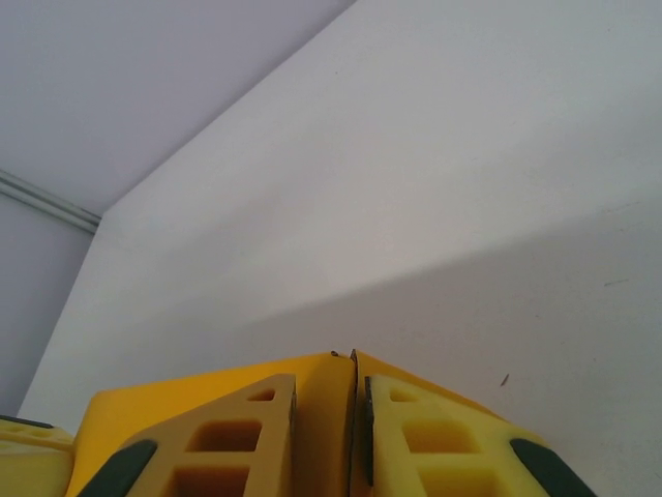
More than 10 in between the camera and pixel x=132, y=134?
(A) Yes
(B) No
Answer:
A
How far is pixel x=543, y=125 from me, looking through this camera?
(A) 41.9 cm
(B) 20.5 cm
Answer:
B
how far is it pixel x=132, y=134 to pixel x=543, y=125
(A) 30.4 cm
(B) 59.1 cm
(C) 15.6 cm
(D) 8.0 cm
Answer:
B
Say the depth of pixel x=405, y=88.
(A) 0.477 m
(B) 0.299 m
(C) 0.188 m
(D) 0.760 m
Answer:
B
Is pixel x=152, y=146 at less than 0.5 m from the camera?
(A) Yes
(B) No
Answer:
B
